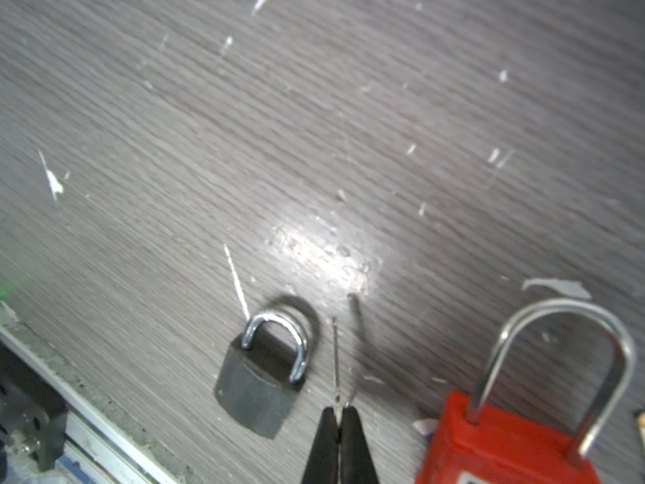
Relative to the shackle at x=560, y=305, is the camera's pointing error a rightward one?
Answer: no
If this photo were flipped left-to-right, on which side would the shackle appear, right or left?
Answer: left
